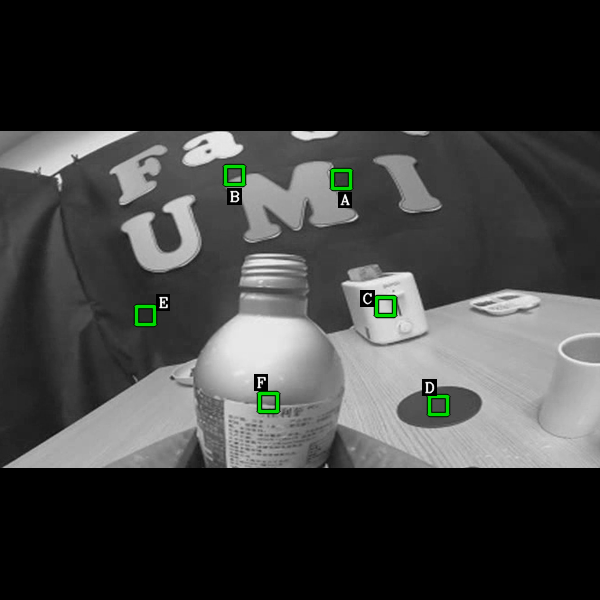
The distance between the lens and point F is 0.098 metres.
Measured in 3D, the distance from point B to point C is 0.752 metres.
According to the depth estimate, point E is 1.021 metres from the camera.
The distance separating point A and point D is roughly 0.913 metres.
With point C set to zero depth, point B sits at 0.343 metres.
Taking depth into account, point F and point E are 1.089 metres apart.
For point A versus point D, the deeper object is point A.
